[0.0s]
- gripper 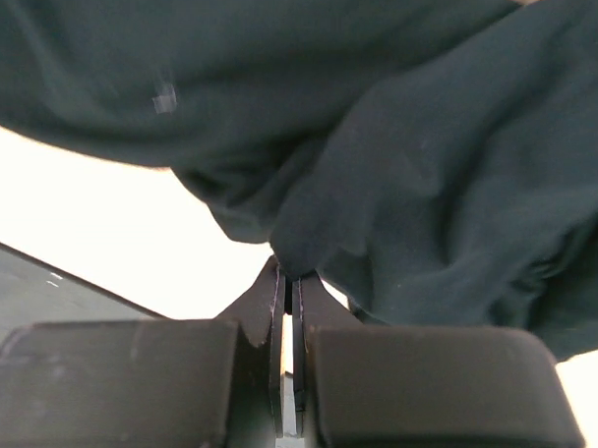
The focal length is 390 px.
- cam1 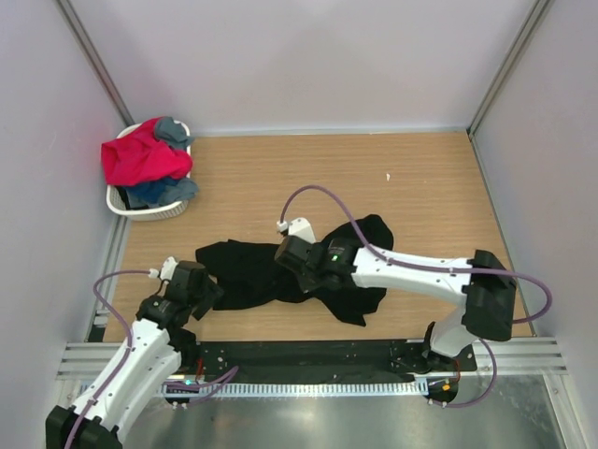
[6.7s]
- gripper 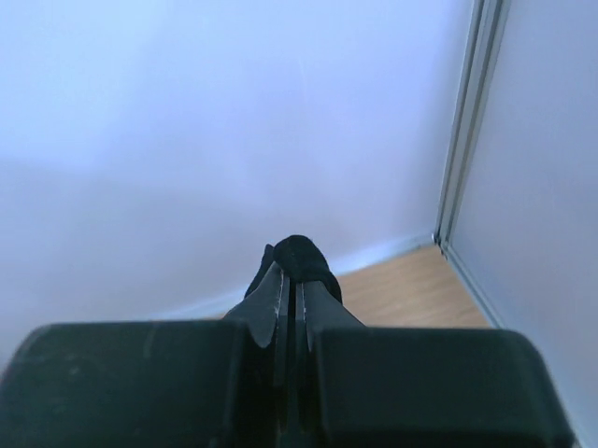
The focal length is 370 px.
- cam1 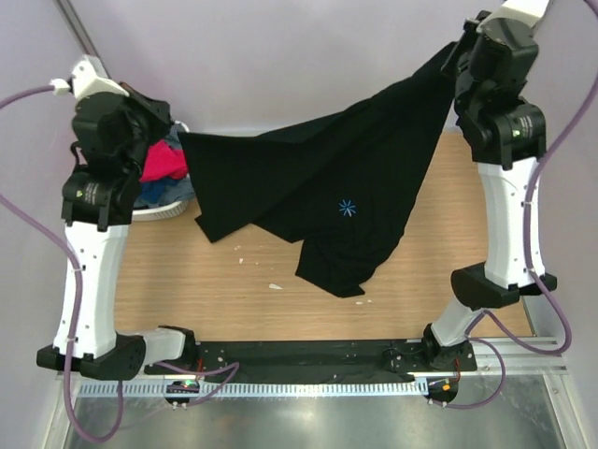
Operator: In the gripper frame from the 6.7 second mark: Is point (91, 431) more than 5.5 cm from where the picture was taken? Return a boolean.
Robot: False
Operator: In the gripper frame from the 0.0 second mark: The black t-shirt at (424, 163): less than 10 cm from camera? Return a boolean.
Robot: False
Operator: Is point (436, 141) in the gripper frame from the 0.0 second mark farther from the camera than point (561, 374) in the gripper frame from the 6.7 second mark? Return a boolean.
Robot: False
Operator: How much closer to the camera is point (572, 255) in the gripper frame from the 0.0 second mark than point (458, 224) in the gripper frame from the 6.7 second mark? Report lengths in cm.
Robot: 49.4 cm.
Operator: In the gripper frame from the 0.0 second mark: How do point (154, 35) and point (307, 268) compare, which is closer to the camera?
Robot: Point (307, 268).
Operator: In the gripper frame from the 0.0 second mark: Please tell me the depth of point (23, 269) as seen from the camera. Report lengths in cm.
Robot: 26.6 cm.
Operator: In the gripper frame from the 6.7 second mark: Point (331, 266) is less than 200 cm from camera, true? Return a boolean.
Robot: True
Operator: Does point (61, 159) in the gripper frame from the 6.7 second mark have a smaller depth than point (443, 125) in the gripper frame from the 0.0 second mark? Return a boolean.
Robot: False
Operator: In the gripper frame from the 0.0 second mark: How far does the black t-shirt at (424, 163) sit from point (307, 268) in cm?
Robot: 11.4 cm.
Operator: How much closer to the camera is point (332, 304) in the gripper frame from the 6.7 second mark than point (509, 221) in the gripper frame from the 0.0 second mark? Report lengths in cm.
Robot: 12.2 cm.
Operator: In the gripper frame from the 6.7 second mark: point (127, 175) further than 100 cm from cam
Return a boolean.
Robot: False
